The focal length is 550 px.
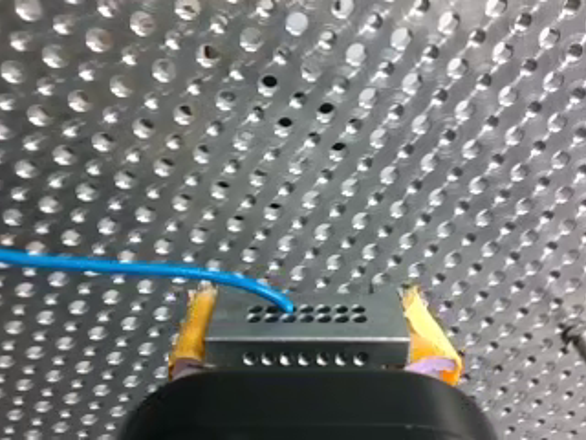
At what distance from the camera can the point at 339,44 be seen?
23.7 cm

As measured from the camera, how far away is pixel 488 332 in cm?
32.2

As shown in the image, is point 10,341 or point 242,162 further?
point 10,341

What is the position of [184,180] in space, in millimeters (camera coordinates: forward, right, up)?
(266, -52, 19)

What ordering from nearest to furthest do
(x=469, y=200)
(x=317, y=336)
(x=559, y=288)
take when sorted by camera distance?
1. (x=317, y=336)
2. (x=469, y=200)
3. (x=559, y=288)

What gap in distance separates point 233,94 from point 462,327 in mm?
186

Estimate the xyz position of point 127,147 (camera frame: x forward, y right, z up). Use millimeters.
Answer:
(256, -76, 33)

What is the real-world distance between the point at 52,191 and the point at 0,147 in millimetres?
29

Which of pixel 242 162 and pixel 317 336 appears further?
pixel 242 162

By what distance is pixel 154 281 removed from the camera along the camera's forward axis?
29.5 centimetres

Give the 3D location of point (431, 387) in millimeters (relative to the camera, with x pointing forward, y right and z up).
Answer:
(80, 20, -25)

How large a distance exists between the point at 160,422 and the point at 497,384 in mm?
312

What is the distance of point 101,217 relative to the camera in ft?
0.900

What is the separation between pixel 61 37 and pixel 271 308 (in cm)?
17.1

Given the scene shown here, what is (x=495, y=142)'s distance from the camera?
10.30 inches

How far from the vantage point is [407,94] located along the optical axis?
24.9 centimetres

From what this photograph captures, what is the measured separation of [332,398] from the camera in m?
0.078

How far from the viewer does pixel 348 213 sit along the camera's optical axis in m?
0.279

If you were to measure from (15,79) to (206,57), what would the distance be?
82mm

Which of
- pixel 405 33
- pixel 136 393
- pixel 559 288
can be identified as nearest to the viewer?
pixel 405 33

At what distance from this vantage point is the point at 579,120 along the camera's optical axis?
0.846 ft

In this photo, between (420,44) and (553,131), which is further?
(553,131)

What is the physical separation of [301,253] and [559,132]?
13.7cm
